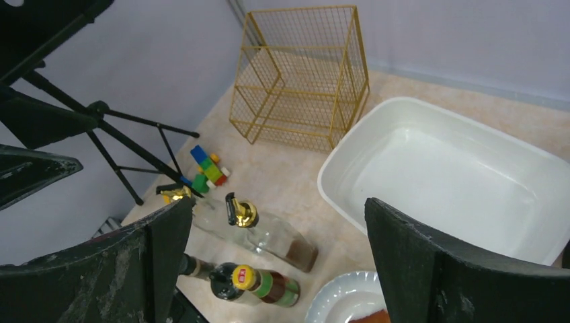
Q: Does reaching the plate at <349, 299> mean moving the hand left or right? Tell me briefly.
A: Right, no doubt.
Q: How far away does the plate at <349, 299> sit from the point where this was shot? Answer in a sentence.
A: The depth is 496 mm.
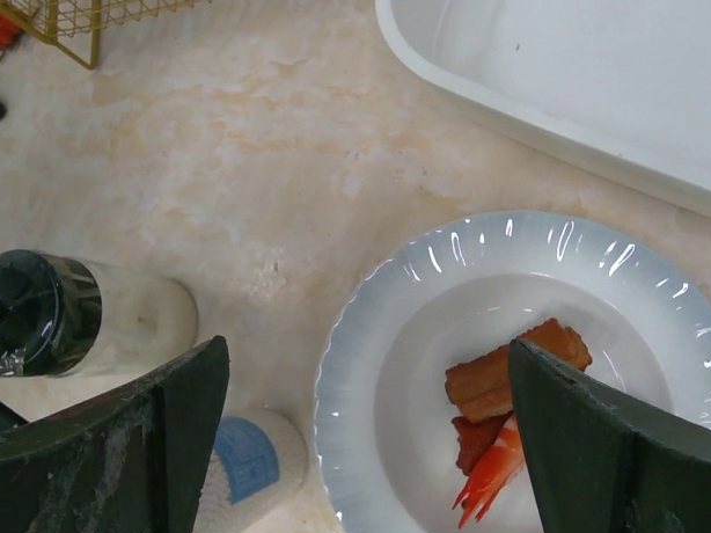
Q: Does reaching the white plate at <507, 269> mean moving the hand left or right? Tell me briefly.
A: Right, no doubt.
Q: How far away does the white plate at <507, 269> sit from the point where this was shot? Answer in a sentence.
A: The depth is 263 mm.
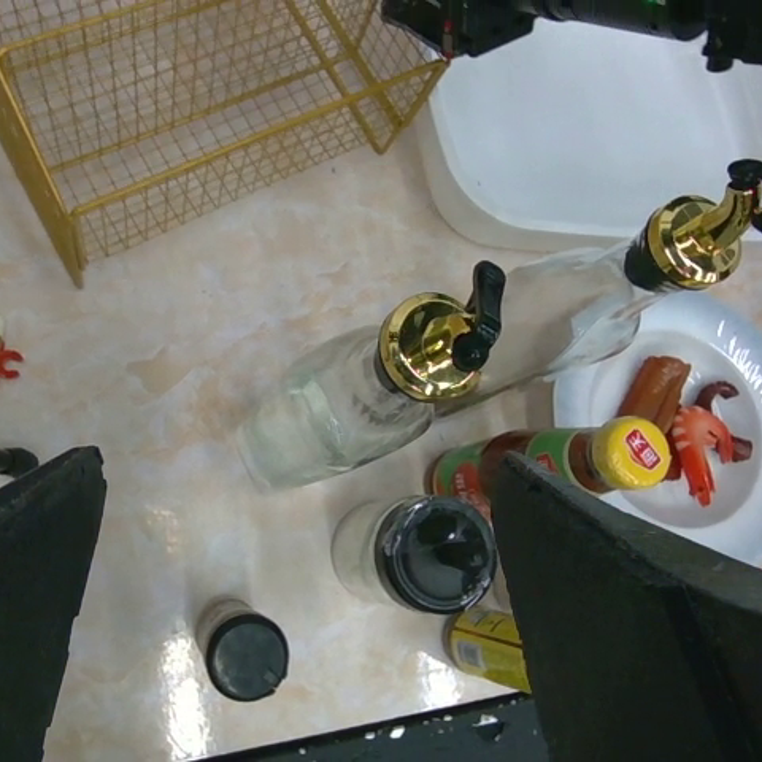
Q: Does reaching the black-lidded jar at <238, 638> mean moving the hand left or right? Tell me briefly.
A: Left, no doubt.
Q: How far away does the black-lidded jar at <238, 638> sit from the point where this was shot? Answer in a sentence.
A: The depth is 333 mm.
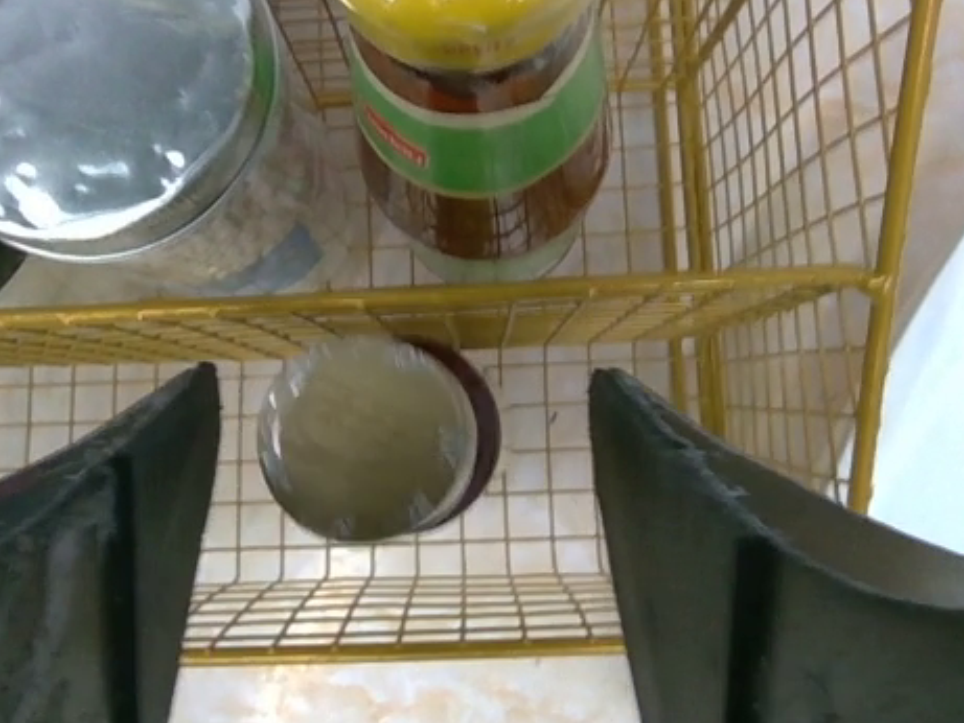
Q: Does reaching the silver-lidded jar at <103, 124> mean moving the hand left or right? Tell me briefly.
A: Left, no doubt.
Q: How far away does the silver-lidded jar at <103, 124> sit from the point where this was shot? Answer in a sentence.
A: The depth is 133 mm.
